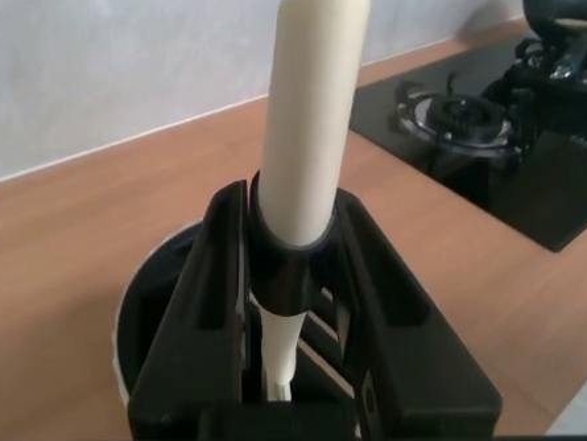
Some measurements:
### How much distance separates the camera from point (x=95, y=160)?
60.9 cm.

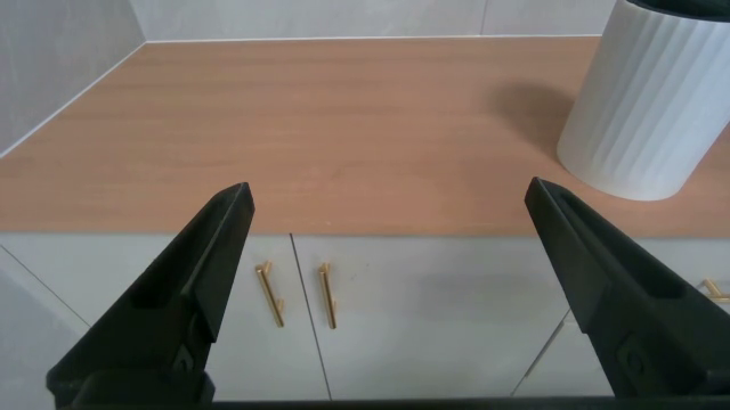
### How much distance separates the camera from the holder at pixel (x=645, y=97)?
38.0 cm.

